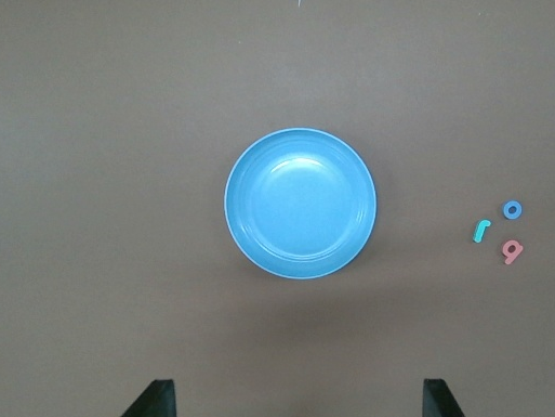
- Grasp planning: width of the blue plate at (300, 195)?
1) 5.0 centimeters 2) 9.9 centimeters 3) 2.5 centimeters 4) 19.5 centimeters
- 4)
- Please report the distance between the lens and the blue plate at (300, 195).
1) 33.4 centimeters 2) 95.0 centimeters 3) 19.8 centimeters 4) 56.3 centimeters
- 4)
